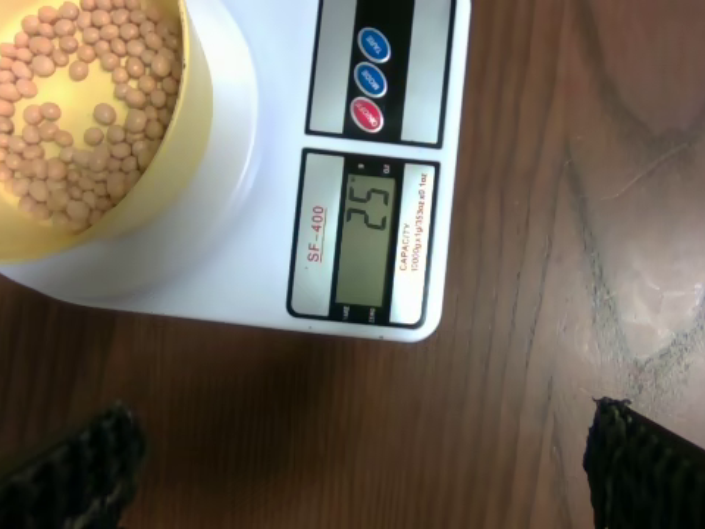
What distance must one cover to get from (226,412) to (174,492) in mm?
45

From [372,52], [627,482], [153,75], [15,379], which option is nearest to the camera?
[627,482]

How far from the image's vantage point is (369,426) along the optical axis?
0.206 m

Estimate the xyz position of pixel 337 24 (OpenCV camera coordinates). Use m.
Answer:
(-0.006, -0.102, 0.201)

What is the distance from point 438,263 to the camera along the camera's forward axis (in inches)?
7.64

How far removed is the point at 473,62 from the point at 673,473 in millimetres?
183

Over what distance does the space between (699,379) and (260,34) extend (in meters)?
0.232

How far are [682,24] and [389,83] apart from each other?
0.422 ft

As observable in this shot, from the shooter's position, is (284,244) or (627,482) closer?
(627,482)

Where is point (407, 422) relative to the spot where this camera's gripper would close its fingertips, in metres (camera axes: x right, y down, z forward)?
(0.021, 0.034, 0.109)

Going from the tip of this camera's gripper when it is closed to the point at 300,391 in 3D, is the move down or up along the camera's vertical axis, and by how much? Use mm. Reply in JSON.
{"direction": "down", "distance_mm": 22}

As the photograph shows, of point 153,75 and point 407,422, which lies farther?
point 407,422

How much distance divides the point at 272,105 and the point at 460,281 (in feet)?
0.356

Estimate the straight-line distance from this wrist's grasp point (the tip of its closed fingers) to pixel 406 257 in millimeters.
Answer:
107

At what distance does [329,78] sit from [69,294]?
140 mm

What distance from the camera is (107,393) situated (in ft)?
0.734

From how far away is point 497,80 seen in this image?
0.207 metres

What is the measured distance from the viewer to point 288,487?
0.686 feet

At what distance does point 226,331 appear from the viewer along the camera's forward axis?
0.216 m

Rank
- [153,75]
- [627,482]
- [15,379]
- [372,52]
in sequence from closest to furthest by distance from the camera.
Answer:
[627,482] → [153,75] → [372,52] → [15,379]

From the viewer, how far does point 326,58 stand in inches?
7.88

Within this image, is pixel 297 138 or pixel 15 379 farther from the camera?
pixel 15 379

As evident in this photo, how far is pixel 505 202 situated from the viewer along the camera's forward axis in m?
0.205

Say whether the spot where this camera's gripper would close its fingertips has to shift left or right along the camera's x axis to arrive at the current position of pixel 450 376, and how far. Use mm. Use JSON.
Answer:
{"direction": "right", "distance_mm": 39}

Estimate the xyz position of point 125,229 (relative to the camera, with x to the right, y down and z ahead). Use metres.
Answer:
(-0.079, -0.012, 0.169)

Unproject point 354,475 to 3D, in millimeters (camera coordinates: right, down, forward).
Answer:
(1, 91, 205)

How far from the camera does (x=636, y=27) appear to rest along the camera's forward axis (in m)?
0.200
